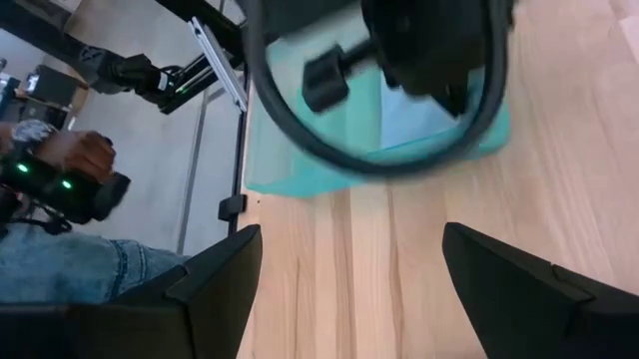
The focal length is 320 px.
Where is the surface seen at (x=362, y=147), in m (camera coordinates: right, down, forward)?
(0.045, -0.037, 0.342)

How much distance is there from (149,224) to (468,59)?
2.829 metres

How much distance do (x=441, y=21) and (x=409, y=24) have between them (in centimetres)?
1.6

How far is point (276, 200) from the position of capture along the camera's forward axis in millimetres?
405

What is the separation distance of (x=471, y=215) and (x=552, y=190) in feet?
0.186

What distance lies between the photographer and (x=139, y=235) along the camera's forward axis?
102.86 inches

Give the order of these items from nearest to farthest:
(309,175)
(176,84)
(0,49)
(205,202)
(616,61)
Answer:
1. (616,61)
2. (309,175)
3. (176,84)
4. (205,202)
5. (0,49)

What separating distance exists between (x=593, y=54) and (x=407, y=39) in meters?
0.177

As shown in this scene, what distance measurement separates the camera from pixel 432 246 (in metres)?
0.268

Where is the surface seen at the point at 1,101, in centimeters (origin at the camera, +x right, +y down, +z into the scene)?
(-490.1, -123.9, 492.5)

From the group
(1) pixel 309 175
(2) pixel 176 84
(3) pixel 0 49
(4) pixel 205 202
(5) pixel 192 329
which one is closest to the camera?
(5) pixel 192 329

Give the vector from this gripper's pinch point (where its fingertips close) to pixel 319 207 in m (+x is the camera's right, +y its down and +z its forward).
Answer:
(-0.012, 0.010, 0.249)

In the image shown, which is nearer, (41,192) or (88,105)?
(41,192)

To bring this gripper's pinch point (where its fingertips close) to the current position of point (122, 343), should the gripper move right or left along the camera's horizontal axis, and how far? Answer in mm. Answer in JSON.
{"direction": "left", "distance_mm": 37}

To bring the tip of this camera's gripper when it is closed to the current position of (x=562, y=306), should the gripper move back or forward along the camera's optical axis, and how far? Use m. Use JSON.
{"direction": "back", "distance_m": 0.049}

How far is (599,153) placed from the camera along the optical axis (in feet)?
0.704

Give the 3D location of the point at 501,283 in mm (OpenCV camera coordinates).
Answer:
(43, 24, 77)

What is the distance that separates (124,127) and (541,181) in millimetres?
4242

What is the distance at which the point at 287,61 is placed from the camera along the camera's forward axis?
1.423 ft

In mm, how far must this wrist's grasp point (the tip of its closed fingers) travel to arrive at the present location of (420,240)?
185

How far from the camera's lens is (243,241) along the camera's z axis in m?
0.088

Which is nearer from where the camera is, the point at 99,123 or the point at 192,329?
the point at 192,329

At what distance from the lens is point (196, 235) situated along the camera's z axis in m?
2.080

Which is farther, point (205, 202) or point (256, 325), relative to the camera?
point (205, 202)

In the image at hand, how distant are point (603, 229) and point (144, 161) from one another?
337.1 cm

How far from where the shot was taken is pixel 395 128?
320mm

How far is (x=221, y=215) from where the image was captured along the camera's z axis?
0.466 meters
